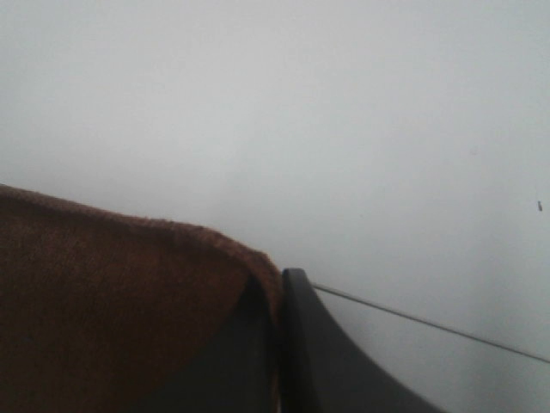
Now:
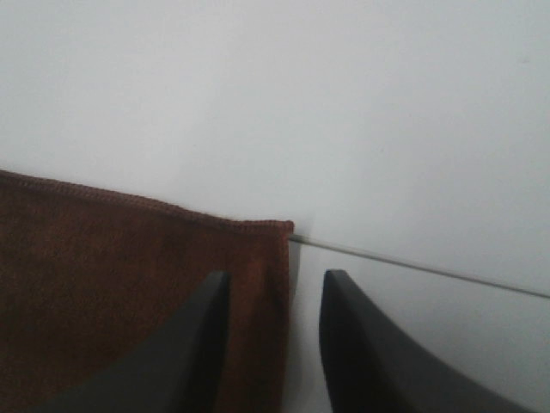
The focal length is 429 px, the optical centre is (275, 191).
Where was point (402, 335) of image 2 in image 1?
on the gripper
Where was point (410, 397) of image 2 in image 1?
on the gripper
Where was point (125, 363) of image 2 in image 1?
on the gripper
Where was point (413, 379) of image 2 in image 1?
on the gripper
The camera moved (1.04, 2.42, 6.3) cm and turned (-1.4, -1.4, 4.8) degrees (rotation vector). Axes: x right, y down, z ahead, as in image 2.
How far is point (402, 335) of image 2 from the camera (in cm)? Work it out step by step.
Match in image 1: it moves with the camera, so can't triangulate
Estimated depth ~ 8.5 cm
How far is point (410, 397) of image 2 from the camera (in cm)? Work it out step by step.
Match in image 1: it moves with the camera, so can't triangulate
Estimated depth ~ 6.3 cm
